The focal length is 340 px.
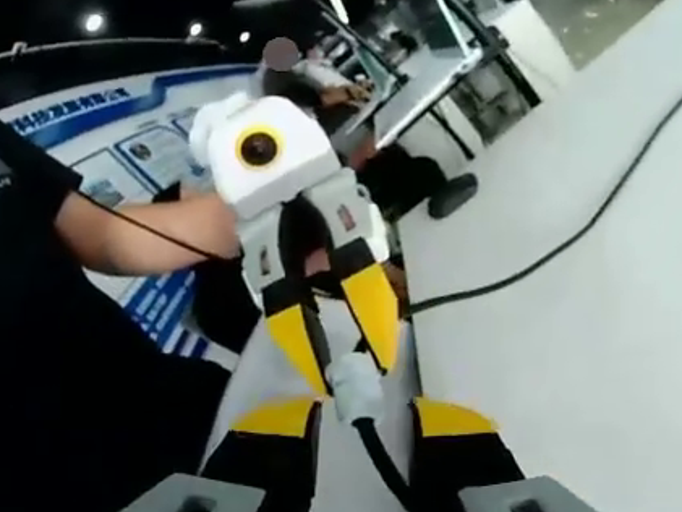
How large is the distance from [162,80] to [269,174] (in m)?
2.589

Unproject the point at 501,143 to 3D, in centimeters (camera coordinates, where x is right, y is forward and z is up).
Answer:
(28.5, 53.8, 19.8)

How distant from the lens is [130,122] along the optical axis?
1646mm

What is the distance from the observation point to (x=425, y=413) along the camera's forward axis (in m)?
0.090

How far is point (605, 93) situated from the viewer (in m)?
0.369

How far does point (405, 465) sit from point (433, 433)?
0.250m

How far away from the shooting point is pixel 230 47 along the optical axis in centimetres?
318.8

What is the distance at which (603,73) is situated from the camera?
0.396m

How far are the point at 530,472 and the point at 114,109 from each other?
7.401 feet

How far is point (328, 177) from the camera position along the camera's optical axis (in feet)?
0.636

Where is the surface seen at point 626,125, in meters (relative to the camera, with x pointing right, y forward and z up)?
(0.366, 0.301, 0.161)

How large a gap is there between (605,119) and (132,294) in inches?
63.60

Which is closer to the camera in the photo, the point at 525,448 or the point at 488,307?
the point at 525,448

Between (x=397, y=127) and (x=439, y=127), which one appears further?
(x=439, y=127)

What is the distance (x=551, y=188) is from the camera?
0.365 metres

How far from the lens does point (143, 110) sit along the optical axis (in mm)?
1779

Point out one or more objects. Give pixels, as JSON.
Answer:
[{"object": "black cable", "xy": [375, 457]}]

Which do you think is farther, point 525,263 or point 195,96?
point 195,96
